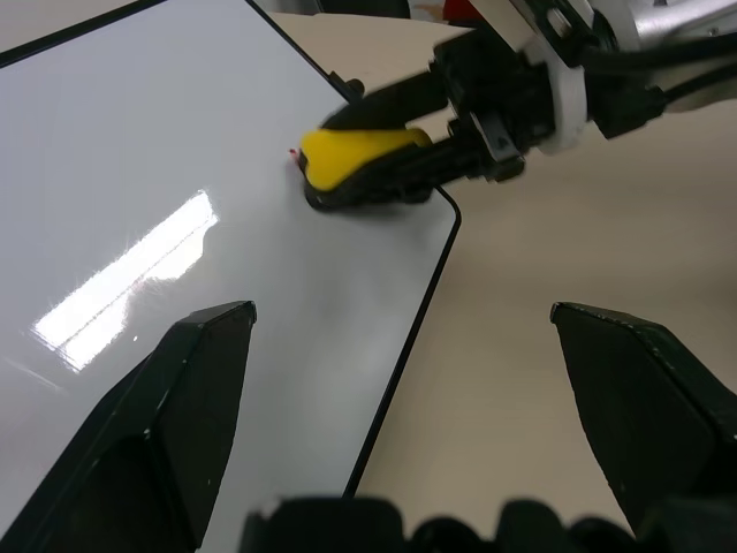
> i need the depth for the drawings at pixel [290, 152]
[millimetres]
222 mm
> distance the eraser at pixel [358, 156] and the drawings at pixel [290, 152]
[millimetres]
38 mm
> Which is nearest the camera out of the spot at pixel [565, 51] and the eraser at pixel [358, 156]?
The spot at pixel [565, 51]
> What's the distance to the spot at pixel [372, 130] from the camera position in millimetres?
213 mm
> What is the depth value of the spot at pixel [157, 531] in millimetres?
63 mm
